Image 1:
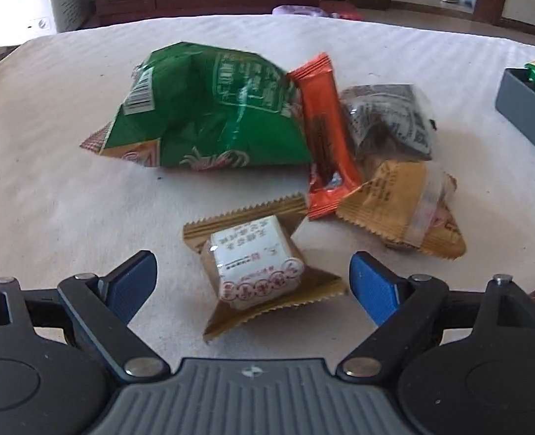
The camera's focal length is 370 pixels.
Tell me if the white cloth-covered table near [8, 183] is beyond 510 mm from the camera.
no
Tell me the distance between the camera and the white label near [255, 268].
about 126 mm
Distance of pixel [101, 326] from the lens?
about 76 mm
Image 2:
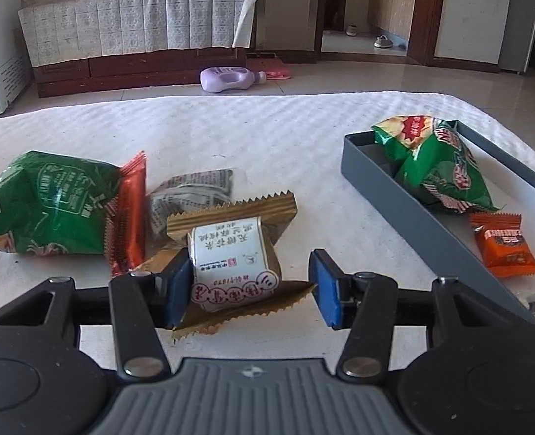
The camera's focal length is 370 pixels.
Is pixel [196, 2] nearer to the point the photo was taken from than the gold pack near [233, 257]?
no
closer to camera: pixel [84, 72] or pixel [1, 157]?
pixel [1, 157]
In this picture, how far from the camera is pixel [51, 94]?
about 1661 mm
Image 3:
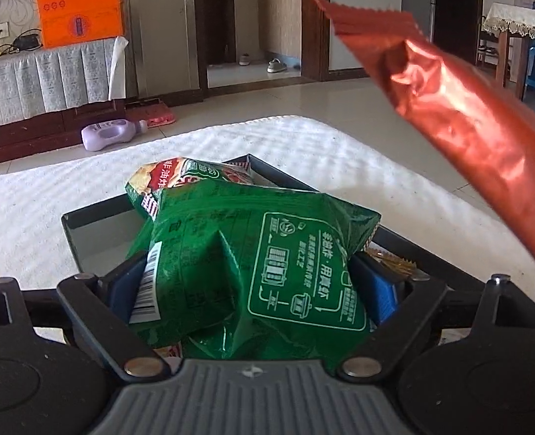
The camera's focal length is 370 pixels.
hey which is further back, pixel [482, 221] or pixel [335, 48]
pixel [335, 48]
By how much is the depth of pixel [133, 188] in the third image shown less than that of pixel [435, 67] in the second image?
2306 mm
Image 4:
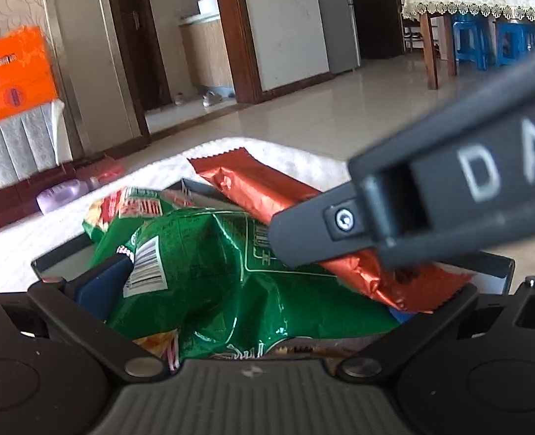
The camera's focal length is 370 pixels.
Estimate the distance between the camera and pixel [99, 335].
about 71 mm
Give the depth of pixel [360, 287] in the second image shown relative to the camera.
about 106 mm
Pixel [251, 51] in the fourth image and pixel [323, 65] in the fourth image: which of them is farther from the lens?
pixel [323, 65] in the fourth image
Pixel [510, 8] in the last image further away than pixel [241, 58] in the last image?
no
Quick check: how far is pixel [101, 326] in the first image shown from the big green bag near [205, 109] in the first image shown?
about 153 mm
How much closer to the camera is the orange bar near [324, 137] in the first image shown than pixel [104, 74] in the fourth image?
1764 mm
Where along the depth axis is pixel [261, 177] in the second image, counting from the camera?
about 360 mm
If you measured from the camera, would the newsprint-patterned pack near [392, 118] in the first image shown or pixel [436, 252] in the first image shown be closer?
pixel [436, 252] in the first image shown
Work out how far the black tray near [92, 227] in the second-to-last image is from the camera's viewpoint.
about 258 mm
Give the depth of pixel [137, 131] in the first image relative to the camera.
about 192 mm
